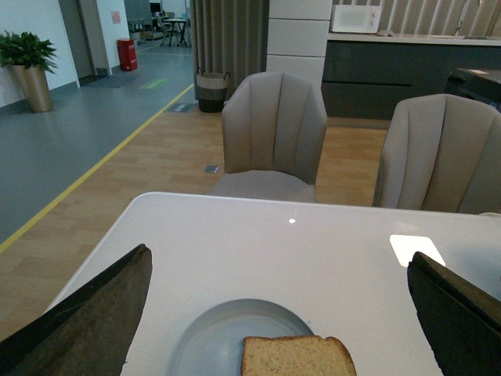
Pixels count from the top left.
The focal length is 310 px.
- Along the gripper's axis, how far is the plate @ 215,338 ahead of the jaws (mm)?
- 204 mm
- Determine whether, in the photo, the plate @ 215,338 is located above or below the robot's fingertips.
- below
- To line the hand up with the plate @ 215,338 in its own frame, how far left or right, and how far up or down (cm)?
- 5.8 cm to the left, 33.3 cm down
